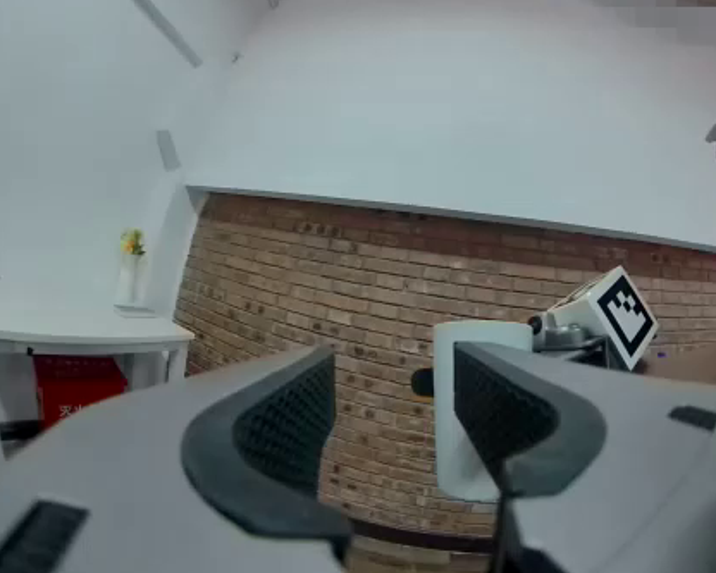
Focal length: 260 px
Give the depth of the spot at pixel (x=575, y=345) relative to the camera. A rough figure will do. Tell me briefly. The estimated depth of the spot at pixel (x=575, y=345) from the camera is 15cm.
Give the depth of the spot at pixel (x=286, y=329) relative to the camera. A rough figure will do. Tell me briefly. The estimated depth of the spot at pixel (x=286, y=329) from the camera is 111cm.
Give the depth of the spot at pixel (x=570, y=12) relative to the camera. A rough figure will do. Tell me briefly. The estimated depth of the spot at pixel (x=570, y=12) from the camera is 64cm.
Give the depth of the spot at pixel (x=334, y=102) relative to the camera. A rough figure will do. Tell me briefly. The estimated depth of the spot at pixel (x=334, y=102) from the camera is 98cm.
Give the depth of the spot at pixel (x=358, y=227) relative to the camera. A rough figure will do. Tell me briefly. The estimated depth of the spot at pixel (x=358, y=227) from the camera is 105cm.
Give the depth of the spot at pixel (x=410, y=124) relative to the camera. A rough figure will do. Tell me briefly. The estimated depth of the spot at pixel (x=410, y=124) from the camera is 88cm.
